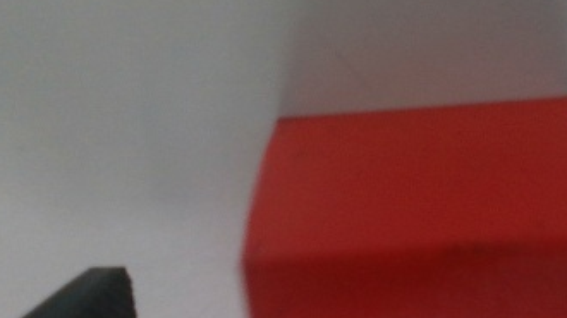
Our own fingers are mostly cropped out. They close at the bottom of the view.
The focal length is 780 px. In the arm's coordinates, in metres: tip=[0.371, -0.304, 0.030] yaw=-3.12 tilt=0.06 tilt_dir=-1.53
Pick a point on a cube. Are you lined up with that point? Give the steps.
Cube: pixel (459, 260)
Spot straight below the gripper: (397, 312)
Error right in the picture ≈ 0.006 m
Error up in the picture ≈ 0.022 m
Picture right, in the arm's axes = (cos(yaw), sin(yaw)) = (cos(-3.12), sin(-3.12)) = (-1.000, -0.022)
Picture up, in the arm's axes = (-sin(yaw), cos(yaw)) = (0.022, -1.000)
Move = error right × picture right + error up × picture up = 0.006 × (-1.000, -0.022) + 0.022 × (0.022, -1.000) = (-0.006, -0.022) m
Goal = tip + move = (0.371, -0.304) + (-0.006, -0.022) = (0.365, -0.326) m
Distance to move = √((-0.006)² + (-0.022)²) = 0.023 m
Lined up (within 0.02 m)? 0.023 ≥ 0.02, so no
